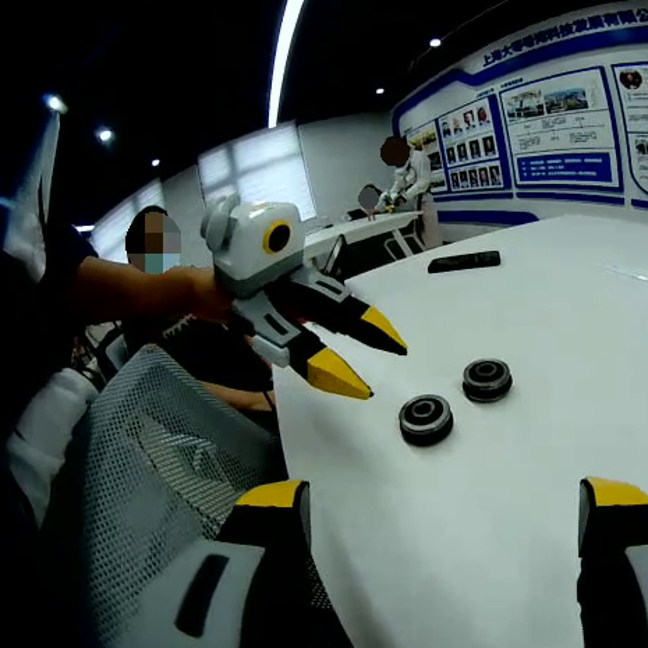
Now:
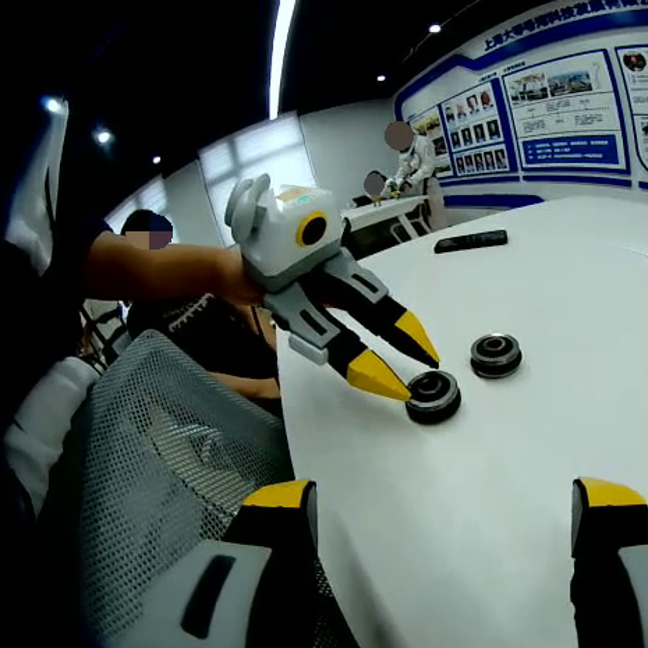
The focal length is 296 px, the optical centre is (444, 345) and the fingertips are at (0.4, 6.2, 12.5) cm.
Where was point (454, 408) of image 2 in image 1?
[447, 431]
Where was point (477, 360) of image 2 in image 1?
[469, 384]
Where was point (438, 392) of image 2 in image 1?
[431, 415]
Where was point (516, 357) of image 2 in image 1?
[507, 381]
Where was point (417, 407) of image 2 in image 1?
[411, 430]
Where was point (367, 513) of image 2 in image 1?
[365, 532]
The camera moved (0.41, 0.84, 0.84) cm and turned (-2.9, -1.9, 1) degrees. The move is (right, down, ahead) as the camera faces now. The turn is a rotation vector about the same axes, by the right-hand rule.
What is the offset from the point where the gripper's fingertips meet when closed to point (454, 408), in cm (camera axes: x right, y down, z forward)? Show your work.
In image 1: (447, 431)
Lens distortion: small
With the camera's turn undone = (447, 431) rotated by (2.9, 1.9, -1) degrees = (458, 415)
Parallax in y = 415 − 408 = 7 px, too small to triangulate
Estimated depth ≈ 21.9 cm
Right of the camera = (x − centre x) × depth ÷ focal length = (454 − 444) × 21.9 ÷ 296 = 0.7 cm
Down from the camera = (y − centre y) × depth ÷ focal length = (408 − 345) × 21.9 ÷ 296 = 4.7 cm
Offset = (right, down, depth) − fingertips = (0.7, 4.7, 21.9) − (0.4, 6.2, 12.5) = (0.3, -1.5, 9.4) cm
Between the fingers? no
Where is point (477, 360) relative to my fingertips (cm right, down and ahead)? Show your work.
In image 1: (469, 384)
Lens distortion: small
With the camera's turn undone = (469, 384) rotated by (2.9, 1.9, -1) degrees = (479, 368)
Parallax in y = 368 − 360 = 8 px, too small to triangulate
Estimated depth ≈ 24.7 cm
Right of the camera = (x − centre x) × depth ÷ focal length = (477 − 444) × 24.7 ÷ 296 = 2.8 cm
Down from the camera = (y − centre y) × depth ÷ focal length = (360 − 345) × 24.7 ÷ 296 = 1.3 cm
Offset = (right, down, depth) − fingertips = (2.8, 1.3, 24.7) − (0.4, 6.2, 12.5) = (2.4, -4.9, 12.2) cm
Between the fingers? no
